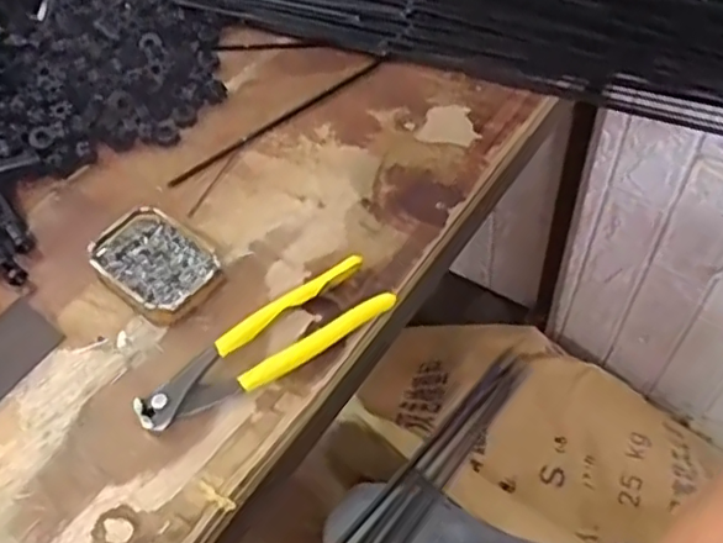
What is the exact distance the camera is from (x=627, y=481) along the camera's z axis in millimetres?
928

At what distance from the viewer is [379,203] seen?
50.3 centimetres

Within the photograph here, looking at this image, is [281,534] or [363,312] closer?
[363,312]

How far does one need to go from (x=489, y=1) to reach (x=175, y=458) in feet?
1.405

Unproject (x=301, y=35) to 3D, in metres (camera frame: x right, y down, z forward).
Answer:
(-0.052, -0.206, 0.614)

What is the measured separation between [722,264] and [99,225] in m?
0.683

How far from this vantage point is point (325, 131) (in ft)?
1.807

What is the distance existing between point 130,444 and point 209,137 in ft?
0.851

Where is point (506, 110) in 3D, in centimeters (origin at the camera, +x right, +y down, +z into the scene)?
(11.2, -12.4, 54.1)

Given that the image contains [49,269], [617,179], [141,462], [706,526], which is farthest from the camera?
[617,179]

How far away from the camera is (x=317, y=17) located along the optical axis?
2.012 feet

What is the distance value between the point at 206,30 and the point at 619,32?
35.1 cm

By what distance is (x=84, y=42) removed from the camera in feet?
1.921

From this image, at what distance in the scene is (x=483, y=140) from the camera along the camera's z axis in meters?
0.529

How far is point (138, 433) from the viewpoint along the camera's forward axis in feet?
1.349

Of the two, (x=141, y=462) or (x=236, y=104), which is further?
(x=236, y=104)

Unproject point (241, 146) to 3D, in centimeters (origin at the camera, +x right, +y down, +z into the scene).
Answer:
(-9.4, -9.8, 54.8)

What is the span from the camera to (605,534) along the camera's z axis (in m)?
0.888

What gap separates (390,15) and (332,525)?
17.33 inches

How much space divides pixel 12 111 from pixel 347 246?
0.288 meters

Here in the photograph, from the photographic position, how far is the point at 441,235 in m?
0.482

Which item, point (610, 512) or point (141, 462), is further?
point (610, 512)

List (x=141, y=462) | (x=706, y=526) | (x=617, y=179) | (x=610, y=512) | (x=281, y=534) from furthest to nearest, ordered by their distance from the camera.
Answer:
1. (x=281, y=534)
2. (x=610, y=512)
3. (x=617, y=179)
4. (x=141, y=462)
5. (x=706, y=526)
